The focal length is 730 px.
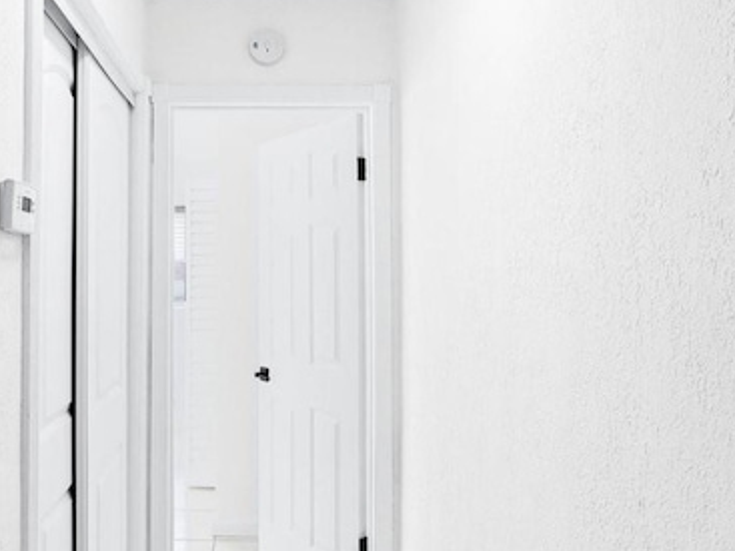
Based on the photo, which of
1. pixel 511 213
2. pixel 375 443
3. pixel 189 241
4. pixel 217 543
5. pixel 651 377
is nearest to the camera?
pixel 651 377

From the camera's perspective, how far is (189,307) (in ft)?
14.2

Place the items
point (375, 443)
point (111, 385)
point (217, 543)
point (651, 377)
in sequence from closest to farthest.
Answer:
1. point (651, 377)
2. point (111, 385)
3. point (375, 443)
4. point (217, 543)

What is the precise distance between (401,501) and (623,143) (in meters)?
1.78

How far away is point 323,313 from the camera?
2.93 meters

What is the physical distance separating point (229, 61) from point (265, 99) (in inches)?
7.6

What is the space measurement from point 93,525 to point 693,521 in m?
1.51

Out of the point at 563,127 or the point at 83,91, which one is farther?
the point at 83,91

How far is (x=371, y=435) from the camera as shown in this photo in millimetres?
2634

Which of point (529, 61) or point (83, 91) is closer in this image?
point (529, 61)

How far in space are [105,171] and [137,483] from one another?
1053 millimetres

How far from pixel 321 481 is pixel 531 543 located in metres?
1.61

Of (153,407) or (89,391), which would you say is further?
(153,407)

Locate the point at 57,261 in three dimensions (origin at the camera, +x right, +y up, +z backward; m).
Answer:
(-0.74, 0.04, -1.65)

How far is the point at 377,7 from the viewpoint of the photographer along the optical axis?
2.74m

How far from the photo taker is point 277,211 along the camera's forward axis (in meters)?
3.28

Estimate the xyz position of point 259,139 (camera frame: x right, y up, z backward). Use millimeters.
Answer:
(-581, 720, -3869)

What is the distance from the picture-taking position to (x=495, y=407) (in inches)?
64.9

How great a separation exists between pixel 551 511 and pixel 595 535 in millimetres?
165

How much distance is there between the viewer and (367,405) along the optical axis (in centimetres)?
268

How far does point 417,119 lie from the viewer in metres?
2.42

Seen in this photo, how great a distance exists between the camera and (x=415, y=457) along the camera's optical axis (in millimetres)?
2388

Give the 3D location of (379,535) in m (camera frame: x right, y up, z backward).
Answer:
(0.04, -0.94, -2.60)
